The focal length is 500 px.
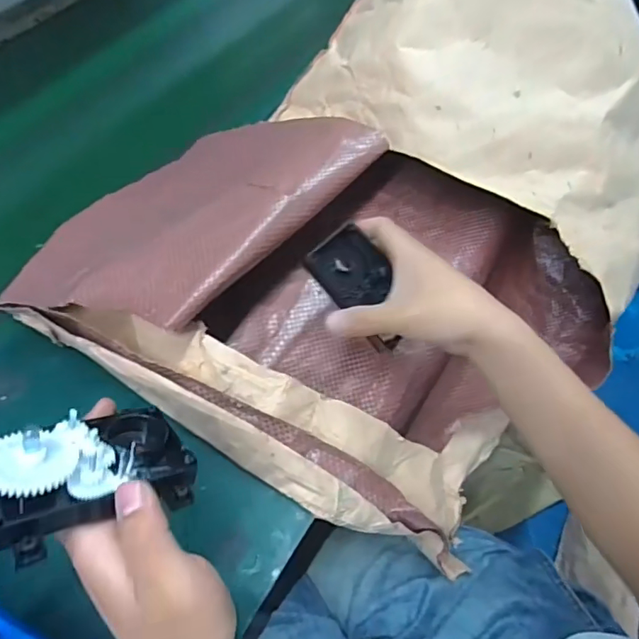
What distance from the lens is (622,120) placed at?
52.1 centimetres

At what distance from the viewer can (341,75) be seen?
0.552 metres

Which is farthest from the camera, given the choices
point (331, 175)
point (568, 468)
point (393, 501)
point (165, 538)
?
point (331, 175)

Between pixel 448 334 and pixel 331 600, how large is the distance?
1.003 feet

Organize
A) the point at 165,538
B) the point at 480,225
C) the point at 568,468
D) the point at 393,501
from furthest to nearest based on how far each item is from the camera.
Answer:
the point at 480,225 > the point at 393,501 > the point at 568,468 > the point at 165,538

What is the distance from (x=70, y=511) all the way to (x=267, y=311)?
0.283 meters

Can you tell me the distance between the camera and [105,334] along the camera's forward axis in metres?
0.412

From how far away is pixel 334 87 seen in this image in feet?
1.835

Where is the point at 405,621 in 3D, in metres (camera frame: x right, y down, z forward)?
(0.082, 0.287, 0.466)

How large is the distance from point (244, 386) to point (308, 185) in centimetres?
19.6

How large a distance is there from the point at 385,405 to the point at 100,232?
341 mm

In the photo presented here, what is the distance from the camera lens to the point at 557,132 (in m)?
0.501

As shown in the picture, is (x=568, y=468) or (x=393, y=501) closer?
(x=568, y=468)

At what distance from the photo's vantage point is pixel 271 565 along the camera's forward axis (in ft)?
1.291

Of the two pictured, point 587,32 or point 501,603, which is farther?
point 587,32

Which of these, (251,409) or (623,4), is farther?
(623,4)

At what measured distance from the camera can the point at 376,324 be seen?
0.387 metres

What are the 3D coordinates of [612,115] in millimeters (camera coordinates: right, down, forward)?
(307, -212, 515)

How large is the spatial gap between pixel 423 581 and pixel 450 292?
28.4cm

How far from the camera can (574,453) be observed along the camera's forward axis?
1.209 ft

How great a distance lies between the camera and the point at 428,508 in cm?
45.6

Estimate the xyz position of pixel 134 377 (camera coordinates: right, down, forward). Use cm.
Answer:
(-15.3, 4.8, 42.0)

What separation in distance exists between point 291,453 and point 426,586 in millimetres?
197
